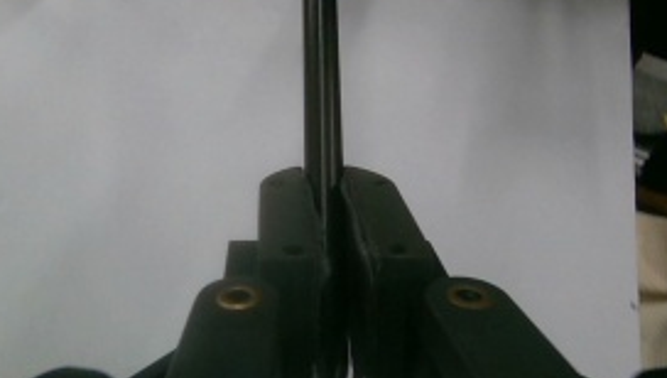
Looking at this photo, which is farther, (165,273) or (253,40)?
(253,40)

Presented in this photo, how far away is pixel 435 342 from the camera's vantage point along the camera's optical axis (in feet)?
0.232

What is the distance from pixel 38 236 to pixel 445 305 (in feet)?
0.463

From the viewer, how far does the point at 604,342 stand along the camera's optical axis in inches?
7.81

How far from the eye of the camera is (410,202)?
0.697 ft

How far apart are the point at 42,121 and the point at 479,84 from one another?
0.197 m

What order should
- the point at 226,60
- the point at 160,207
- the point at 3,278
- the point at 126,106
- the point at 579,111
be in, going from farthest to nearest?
the point at 579,111 > the point at 226,60 > the point at 126,106 > the point at 160,207 > the point at 3,278

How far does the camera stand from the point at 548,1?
333mm

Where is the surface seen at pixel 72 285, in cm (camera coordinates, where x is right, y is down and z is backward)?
(-8.1, 3.0, -15.6)

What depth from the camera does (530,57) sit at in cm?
29.2

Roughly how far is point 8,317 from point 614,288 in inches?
8.31

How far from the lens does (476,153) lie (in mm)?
238

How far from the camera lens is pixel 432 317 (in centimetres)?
7.2

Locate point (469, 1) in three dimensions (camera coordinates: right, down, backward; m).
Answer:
(0.076, -0.107, -0.311)

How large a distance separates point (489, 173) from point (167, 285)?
14.1 cm

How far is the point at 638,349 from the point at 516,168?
0.081 m

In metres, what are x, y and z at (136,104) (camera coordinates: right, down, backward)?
(-0.079, -0.034, -0.204)

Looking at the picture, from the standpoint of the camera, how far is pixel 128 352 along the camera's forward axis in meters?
0.150

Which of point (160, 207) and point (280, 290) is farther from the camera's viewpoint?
point (160, 207)

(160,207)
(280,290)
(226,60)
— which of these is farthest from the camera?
(226,60)

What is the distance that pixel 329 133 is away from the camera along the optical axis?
12.2 cm

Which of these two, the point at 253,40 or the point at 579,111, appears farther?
the point at 579,111

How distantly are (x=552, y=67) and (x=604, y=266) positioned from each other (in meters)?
0.119
